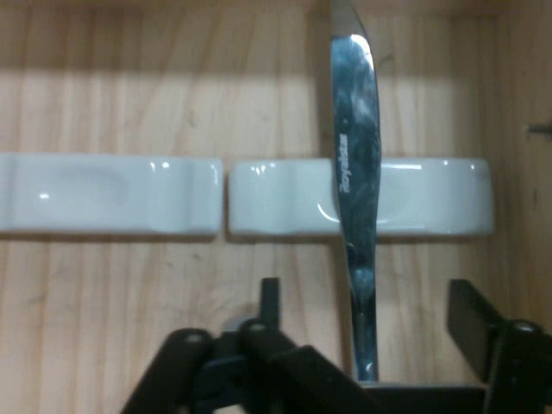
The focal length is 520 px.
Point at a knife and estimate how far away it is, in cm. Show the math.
Pixel: (357, 165)
Edges: (335, 191), (379, 190)
Size in pixels = sqrt((379 - 335)^2 + (191 - 190)^2) = 44 px
Physical size: about 1.8 cm
Distance = focal length * physical size / size in pixels = 520 * 1.8 / 44 = 21.3 cm
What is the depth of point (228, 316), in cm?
22.4
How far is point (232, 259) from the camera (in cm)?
22.6
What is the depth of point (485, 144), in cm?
23.3
